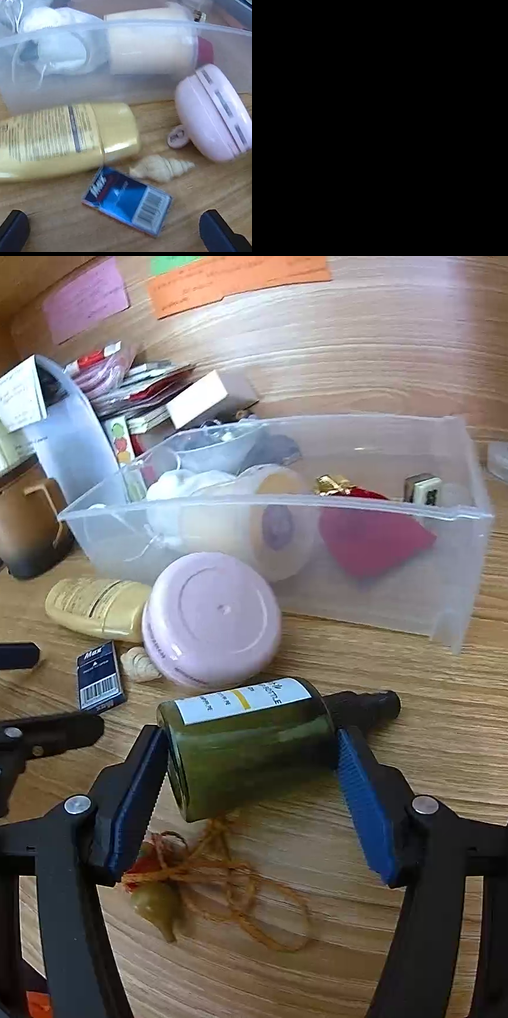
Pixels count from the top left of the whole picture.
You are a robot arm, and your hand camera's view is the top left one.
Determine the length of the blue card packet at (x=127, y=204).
Approximately 47 millimetres.

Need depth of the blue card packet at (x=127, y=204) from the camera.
Approximately 117 millimetres.

